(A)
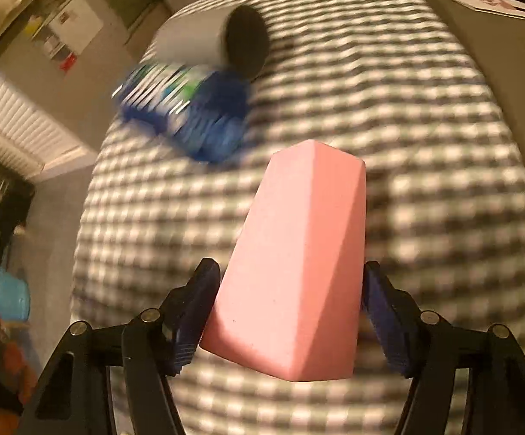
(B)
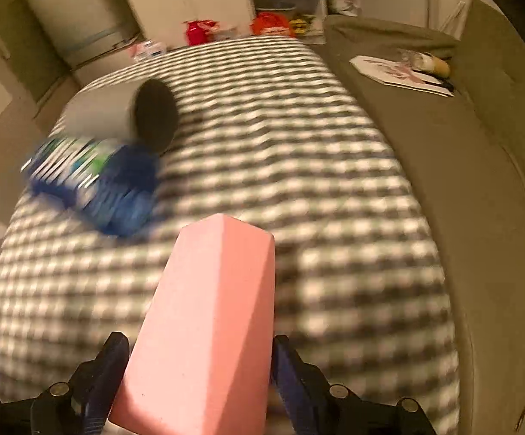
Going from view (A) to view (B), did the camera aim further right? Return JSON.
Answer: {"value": "yes"}
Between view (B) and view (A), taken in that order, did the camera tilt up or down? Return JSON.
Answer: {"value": "down"}
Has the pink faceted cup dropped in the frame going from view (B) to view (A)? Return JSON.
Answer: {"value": "no"}
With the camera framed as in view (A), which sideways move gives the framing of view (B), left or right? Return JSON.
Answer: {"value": "right"}
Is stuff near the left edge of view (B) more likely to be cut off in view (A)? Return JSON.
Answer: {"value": "no"}
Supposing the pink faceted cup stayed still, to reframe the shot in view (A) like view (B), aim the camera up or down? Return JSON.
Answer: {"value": "up"}
